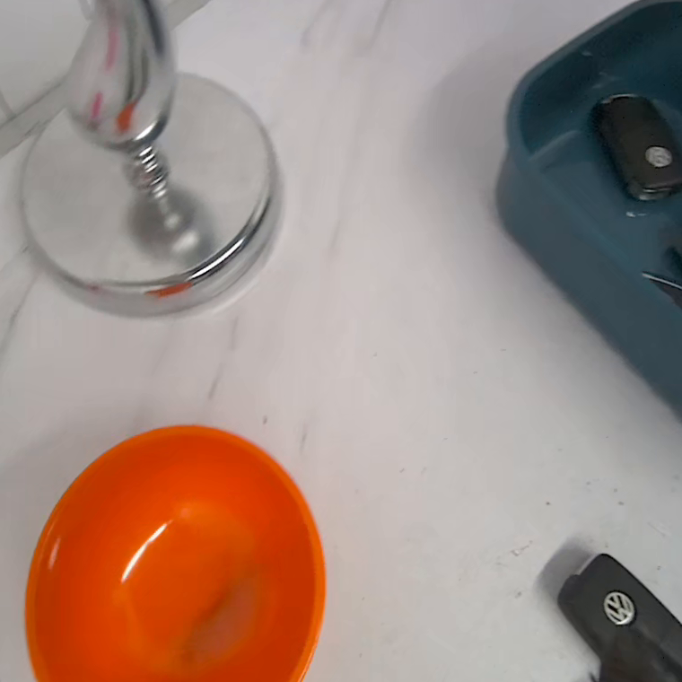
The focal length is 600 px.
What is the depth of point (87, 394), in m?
0.306
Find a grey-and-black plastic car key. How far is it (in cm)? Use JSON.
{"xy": [605, 598], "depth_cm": 25.4}
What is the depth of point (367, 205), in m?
0.349
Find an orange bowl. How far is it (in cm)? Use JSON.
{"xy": [179, 564], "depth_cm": 26.5}
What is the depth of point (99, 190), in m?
0.328
